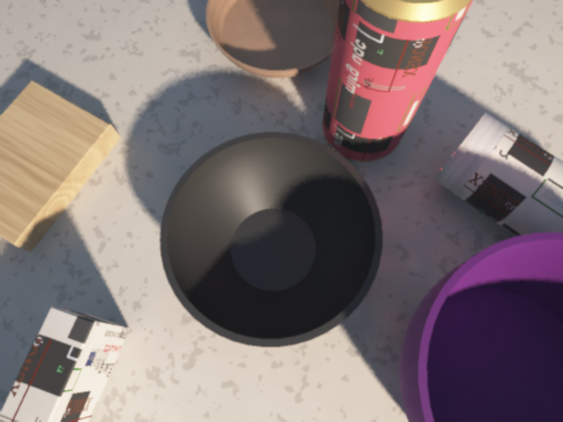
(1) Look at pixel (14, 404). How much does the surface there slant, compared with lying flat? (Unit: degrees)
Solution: 0 deg
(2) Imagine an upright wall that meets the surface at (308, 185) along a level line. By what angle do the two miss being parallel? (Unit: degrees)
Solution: 41 deg
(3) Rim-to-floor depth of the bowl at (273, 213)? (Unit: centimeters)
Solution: 3.7 centimeters
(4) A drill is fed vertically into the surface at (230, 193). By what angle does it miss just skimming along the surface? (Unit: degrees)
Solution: 42 deg
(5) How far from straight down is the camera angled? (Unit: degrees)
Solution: 18 deg
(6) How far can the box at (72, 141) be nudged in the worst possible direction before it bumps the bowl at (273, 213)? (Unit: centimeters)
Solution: 7.3 centimeters
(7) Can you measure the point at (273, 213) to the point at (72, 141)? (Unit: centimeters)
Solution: 13.2 centimeters
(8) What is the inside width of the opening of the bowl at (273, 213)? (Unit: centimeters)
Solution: 10.8 centimeters
